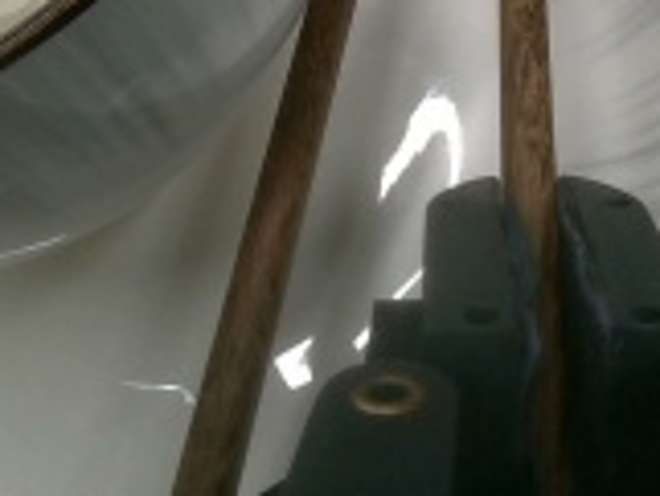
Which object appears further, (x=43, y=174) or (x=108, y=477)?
(x=108, y=477)

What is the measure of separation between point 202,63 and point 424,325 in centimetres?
3.7

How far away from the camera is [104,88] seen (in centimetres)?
8.5

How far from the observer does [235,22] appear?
9.5 cm

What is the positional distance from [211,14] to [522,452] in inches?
2.04

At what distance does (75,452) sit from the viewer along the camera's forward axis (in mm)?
133

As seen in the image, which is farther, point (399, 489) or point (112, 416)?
point (112, 416)

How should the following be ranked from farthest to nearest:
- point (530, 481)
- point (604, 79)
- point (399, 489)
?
1. point (604, 79)
2. point (530, 481)
3. point (399, 489)

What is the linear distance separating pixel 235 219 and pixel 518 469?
3.02 inches

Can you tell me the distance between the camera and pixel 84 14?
0.252ft

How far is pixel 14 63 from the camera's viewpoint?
2.97 inches

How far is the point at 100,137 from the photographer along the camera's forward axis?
9.0 centimetres

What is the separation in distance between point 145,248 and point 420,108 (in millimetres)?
48

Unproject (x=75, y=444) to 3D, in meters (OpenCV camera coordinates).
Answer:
(-0.035, 0.028, 0.133)

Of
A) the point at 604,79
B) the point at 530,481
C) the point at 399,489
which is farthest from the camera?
the point at 604,79

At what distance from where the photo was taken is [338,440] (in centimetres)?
6.6

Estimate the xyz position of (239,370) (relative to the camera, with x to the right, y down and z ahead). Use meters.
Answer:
(-0.008, 0.011, 0.084)

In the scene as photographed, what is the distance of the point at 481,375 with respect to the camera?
7.5cm

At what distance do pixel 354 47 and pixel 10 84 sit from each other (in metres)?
0.080

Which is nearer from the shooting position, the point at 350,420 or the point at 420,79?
the point at 350,420

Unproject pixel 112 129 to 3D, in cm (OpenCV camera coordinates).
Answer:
(-2.1, -1.2, 9.0)

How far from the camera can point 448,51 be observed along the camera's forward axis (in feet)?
0.472

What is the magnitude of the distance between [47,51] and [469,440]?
0.158ft
